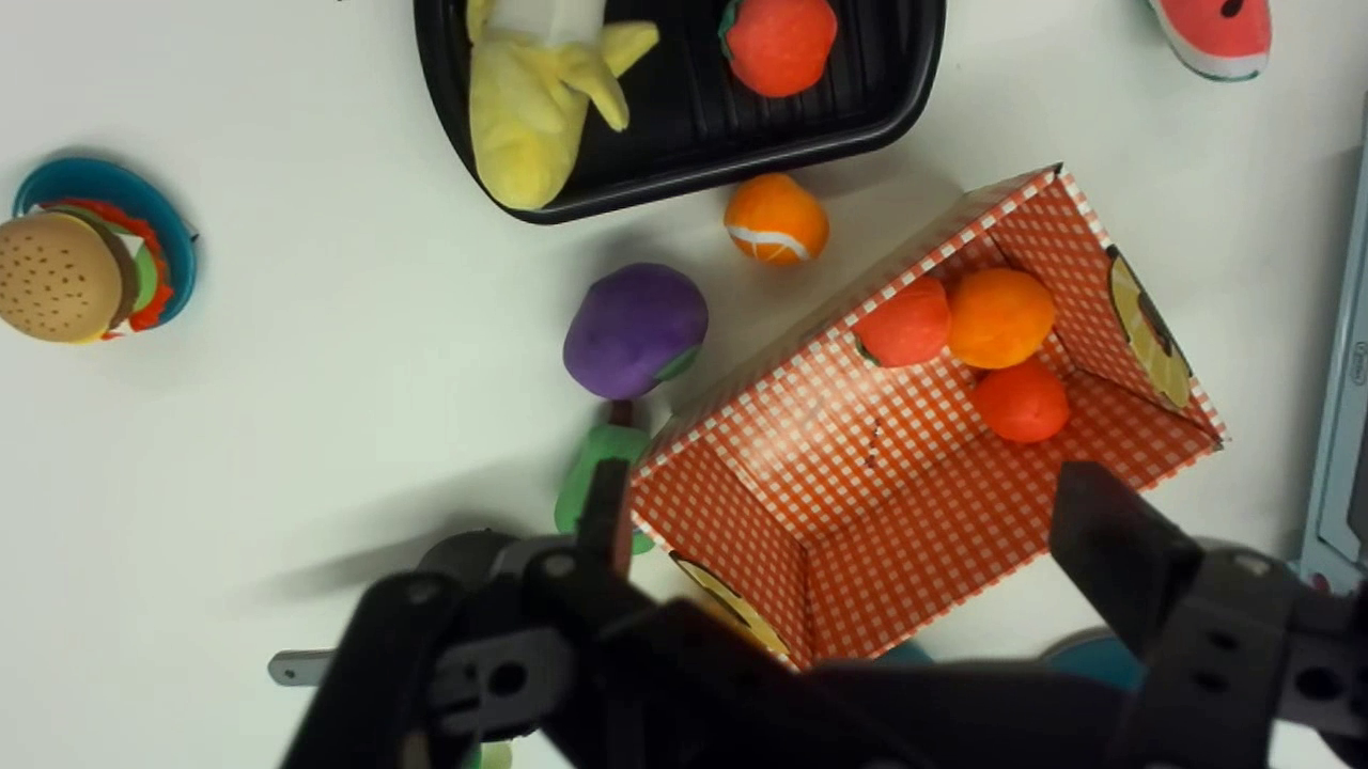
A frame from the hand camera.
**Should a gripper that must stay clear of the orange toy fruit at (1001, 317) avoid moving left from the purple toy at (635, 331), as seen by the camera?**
no

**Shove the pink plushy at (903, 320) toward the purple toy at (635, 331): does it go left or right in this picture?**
left

